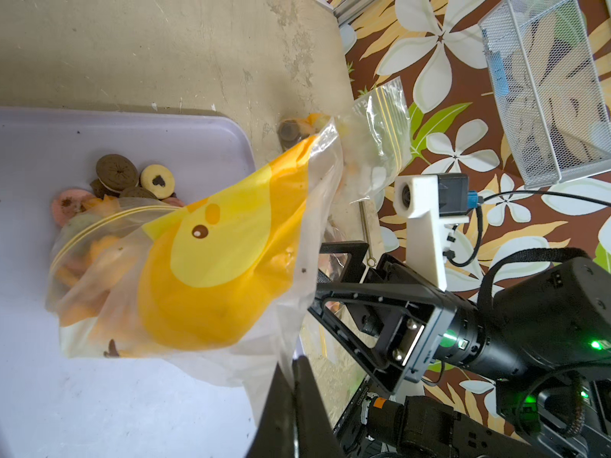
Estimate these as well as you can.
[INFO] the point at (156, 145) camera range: 24.4 cm
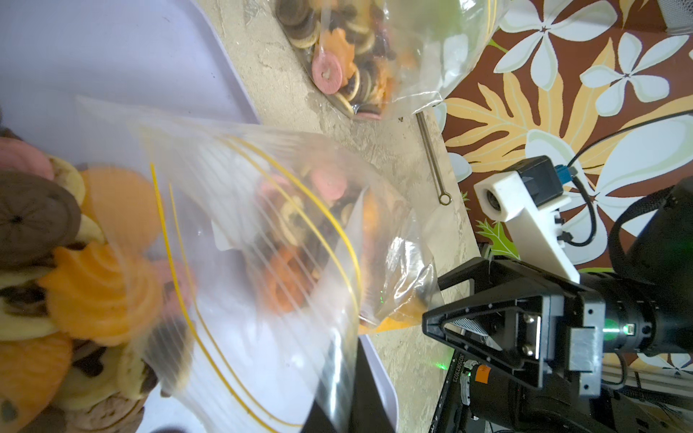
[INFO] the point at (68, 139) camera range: 11.4 cm
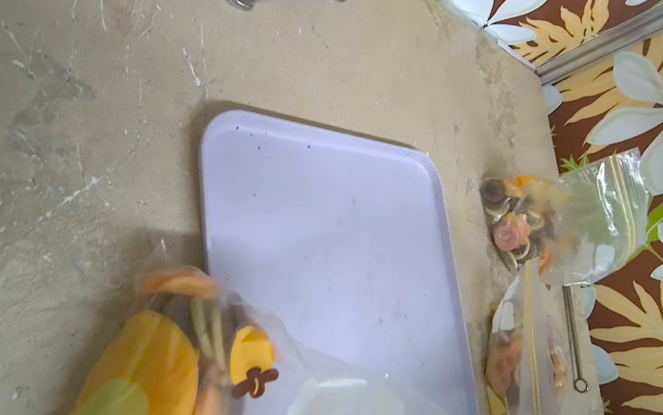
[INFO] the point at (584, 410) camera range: 57.6 cm
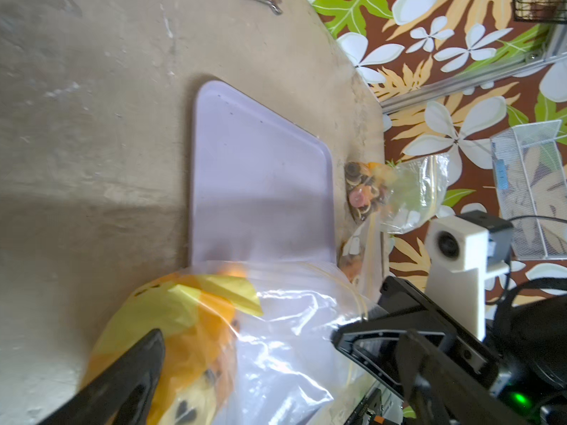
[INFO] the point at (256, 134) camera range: 29.0 cm
